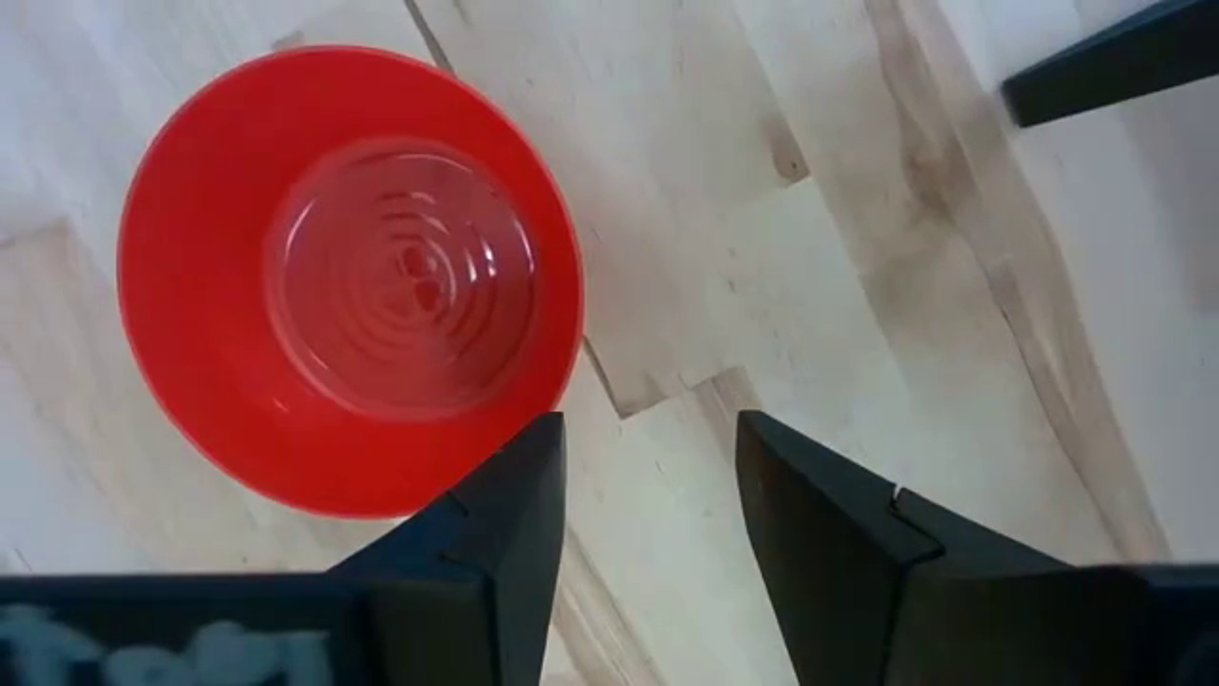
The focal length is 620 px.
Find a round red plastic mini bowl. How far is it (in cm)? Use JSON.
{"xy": [339, 460], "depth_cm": 18.0}
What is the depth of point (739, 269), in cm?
19.4
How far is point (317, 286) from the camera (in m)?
0.196
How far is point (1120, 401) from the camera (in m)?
0.196
